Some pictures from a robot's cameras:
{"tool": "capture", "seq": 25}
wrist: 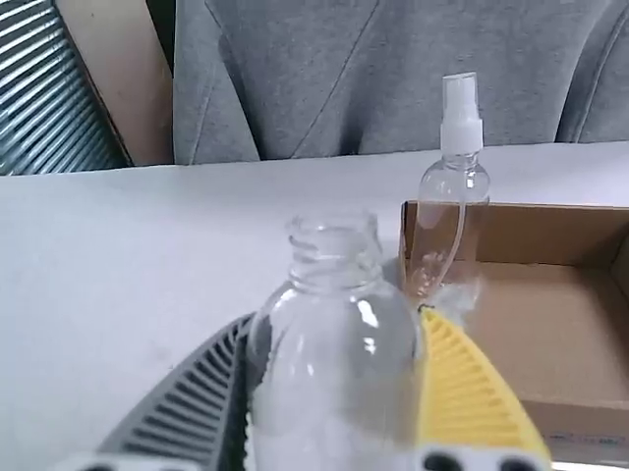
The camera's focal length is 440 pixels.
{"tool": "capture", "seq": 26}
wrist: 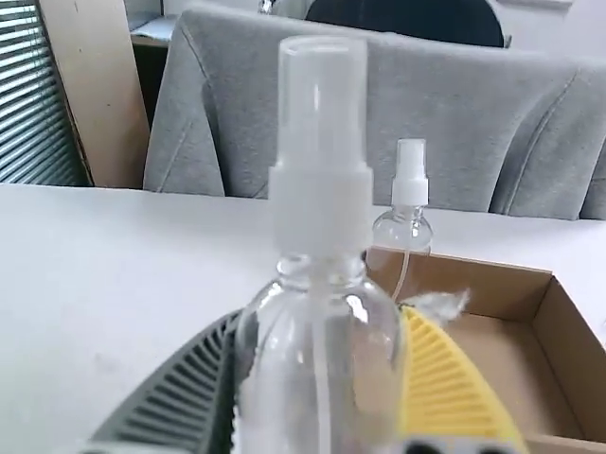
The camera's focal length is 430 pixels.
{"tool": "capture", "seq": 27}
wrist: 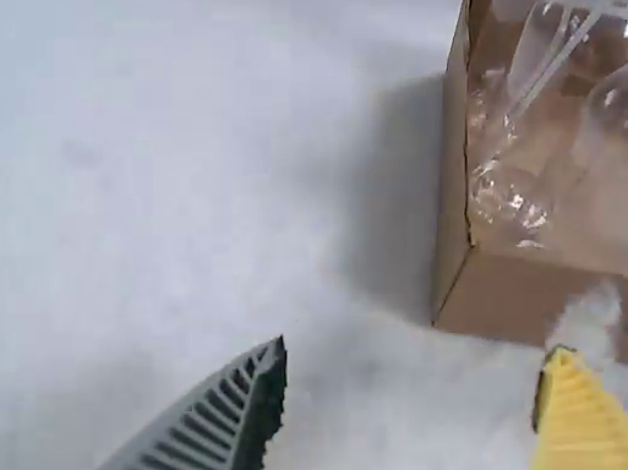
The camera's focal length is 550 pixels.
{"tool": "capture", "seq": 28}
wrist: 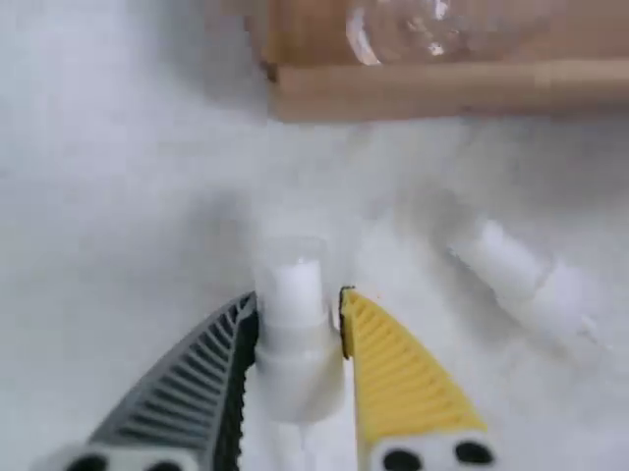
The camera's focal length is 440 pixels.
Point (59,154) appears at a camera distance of 6 in.
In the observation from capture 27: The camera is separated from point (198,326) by 8 in.
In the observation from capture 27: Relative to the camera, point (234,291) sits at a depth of 8 in.
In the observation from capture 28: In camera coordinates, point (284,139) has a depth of 6 in.
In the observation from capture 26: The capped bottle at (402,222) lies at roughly 11 in from the camera.
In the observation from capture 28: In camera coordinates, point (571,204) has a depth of 7 in.
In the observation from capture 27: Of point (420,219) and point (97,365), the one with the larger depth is point (420,219).
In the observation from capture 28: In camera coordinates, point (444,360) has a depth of 7 in.
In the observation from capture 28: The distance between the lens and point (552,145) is 7 in.
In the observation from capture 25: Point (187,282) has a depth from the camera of 13 in.
